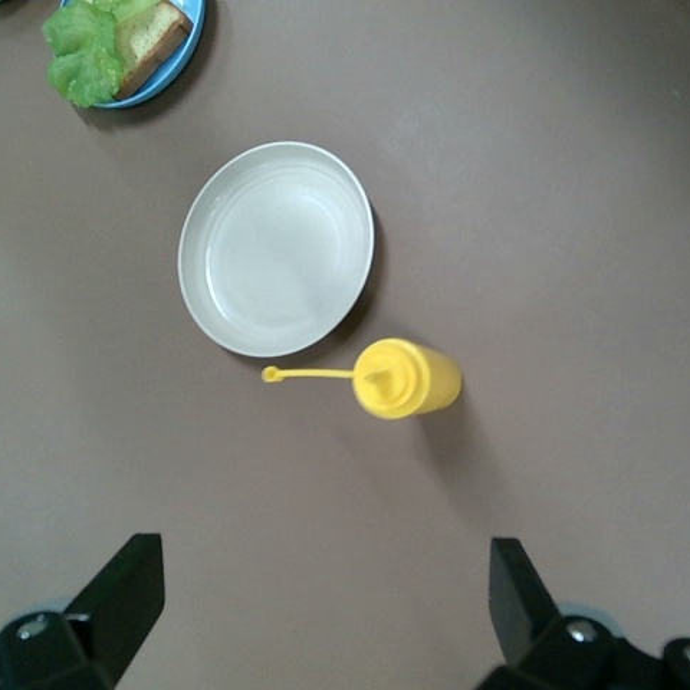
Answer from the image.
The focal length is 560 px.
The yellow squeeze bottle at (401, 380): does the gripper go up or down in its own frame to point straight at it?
up

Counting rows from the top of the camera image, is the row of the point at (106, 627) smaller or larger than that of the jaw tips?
larger

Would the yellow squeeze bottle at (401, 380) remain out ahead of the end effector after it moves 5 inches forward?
yes

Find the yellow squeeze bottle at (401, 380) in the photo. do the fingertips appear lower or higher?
lower

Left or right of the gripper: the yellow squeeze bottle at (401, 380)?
right

